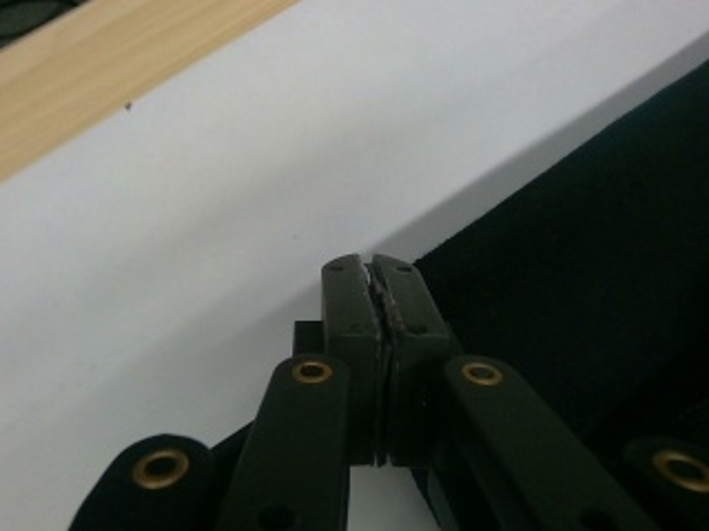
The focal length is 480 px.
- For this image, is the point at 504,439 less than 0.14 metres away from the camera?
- yes
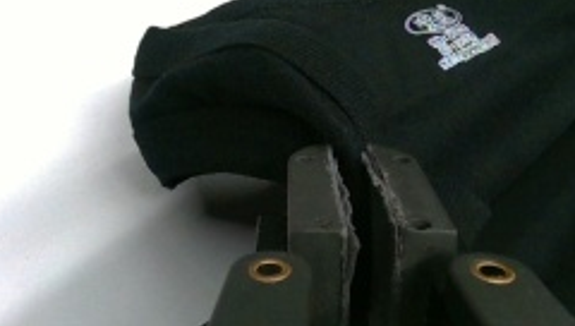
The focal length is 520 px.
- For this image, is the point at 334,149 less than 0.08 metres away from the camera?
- no
